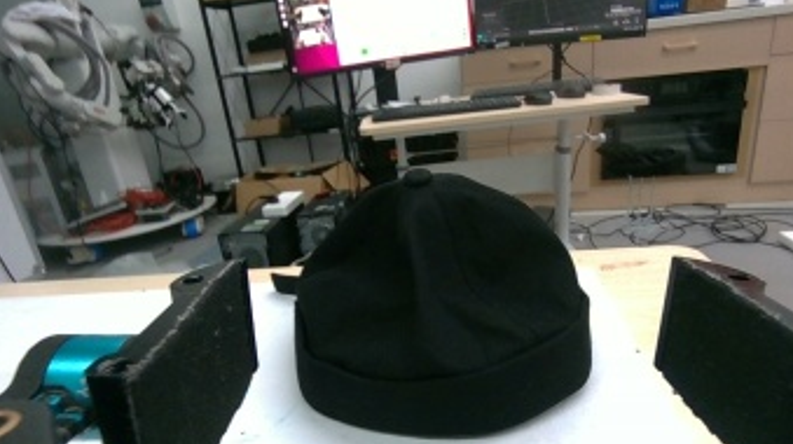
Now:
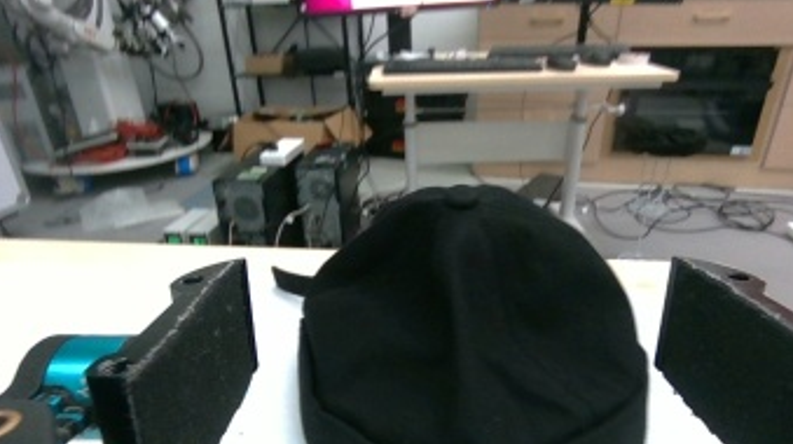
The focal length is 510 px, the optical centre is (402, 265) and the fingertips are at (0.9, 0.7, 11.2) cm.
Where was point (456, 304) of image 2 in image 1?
[417, 260]
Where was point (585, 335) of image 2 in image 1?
[531, 282]
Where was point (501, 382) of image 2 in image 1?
[458, 317]
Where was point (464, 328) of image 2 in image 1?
[424, 278]
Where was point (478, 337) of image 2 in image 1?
[437, 285]
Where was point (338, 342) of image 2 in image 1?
[324, 308]
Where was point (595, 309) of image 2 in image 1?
[538, 260]
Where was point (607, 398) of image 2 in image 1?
[548, 326]
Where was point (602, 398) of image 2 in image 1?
[544, 326]
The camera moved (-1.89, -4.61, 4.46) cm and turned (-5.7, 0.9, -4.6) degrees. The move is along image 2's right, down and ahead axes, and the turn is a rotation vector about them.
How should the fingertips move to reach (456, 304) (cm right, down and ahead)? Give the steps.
Match in image 1: (417, 260)
Lens distortion: small
With the camera's turn undone = (417, 260) rotated by (5.7, -0.9, 4.6) degrees = (411, 210)
Parallax in y = 210 - 304 = -94 px
Pixels from centre = 210 - 265 = -55 px
Depth = (focal length * move down - pixels from centre * move ahead) / parallax = (510 * (-4.61) - (-55) * 4.46) / (-94) = (-2351.1 - (-245.3)) / (-94) = -2105.8 / (-94) = 22.4 cm
Right of the camera = (x - centre x) * depth / focal length = (456 - 402) * 22.4 / 510 = 2.4 cm
Down from the camera = (y - centre y) * depth / focal length = (304 - 265) * 22.4 / 510 = 1.7 cm
Offset = (right, down, depth) - fingertips = (2.4, 1.7, 22.4) - (0.9, 0.7, 11.2) = (1.5, 1.0, 11.2) cm
Is that point where the fingertips would close? no
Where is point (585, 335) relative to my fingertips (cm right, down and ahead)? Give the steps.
Match in image 1: (531, 282)
Lens distortion: small
With the camera's turn undone = (531, 282) rotated by (5.7, -0.9, 4.6) degrees = (523, 241)
Parallax in y = 241 - 335 = -94 px
Pixels from centre = 241 - 265 = -24 px
Depth = (focal length * move down - pixels from centre * move ahead) / parallax = (510 * (-4.61) - (-24) * 4.46) / (-94) = (-2351.1 - (-107.04)) / (-94) = -2244.06 / (-94) = 23.9 cm
Right of the camera = (x - centre x) * depth / focal length = (585 - 402) * 23.9 / 510 = 8.6 cm
Down from the camera = (y - centre y) * depth / focal length = (335 - 265) * 23.9 / 510 = 3.3 cm
Offset = (right, down, depth) - fingertips = (8.6, 3.3, 23.9) - (0.9, 0.7, 11.2) = (7.7, 2.6, 12.7) cm
Is that point where the fingertips would close? no
